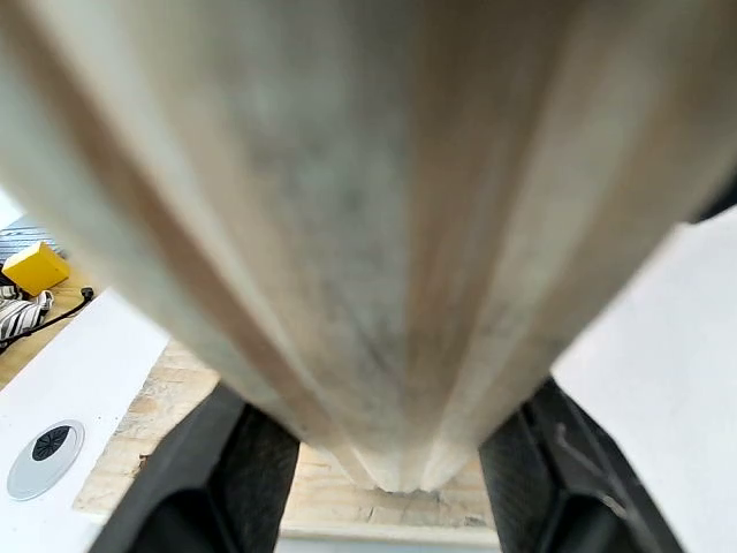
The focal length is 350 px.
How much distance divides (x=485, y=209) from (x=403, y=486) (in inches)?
3.13

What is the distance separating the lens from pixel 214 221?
0.05 meters

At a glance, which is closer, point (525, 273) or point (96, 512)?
point (525, 273)

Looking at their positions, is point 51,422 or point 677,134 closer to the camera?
point 677,134

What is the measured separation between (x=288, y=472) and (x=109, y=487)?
0.12 metres

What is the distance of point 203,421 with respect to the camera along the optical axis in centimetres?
6.1

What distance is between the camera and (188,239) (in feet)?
0.17

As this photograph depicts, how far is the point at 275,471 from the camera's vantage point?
70 millimetres

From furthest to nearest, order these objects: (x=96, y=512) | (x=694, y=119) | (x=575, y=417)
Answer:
(x=96, y=512), (x=575, y=417), (x=694, y=119)

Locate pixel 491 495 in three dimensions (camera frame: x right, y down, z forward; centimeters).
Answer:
(2.4, 4.1, 7.4)

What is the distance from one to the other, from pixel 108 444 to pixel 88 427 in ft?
0.34

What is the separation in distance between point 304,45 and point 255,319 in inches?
1.63

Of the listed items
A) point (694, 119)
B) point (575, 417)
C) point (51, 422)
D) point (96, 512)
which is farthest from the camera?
point (51, 422)

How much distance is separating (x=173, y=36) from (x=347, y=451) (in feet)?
0.25

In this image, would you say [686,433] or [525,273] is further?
[686,433]

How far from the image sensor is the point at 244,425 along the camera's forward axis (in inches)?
2.41

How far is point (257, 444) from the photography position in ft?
0.21

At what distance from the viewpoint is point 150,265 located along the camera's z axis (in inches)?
2.02

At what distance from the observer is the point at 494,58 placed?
0.04m

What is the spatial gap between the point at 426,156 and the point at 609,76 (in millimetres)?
22

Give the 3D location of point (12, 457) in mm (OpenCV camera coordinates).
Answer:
(-243, 103, 226)

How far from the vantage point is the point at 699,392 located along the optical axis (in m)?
0.17

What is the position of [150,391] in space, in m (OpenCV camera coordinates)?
(-0.116, 0.045, 0.177)
